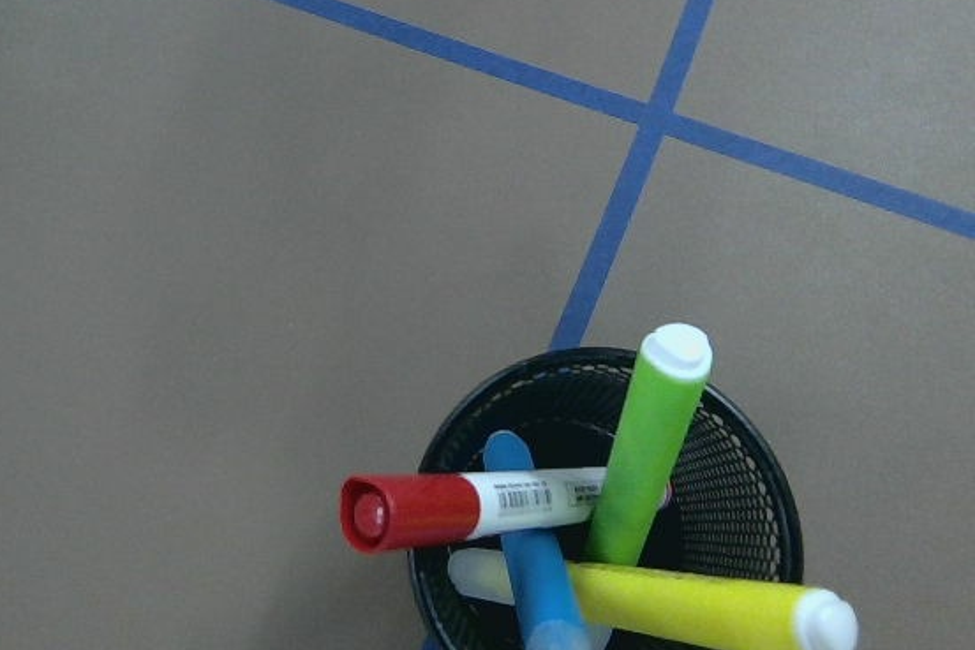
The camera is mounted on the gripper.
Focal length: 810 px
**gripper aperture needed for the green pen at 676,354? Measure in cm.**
1.4 cm.

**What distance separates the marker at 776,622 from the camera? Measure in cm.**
16.3 cm.

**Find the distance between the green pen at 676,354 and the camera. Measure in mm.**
176 mm.

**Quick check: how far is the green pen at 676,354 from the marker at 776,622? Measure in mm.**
57 mm.

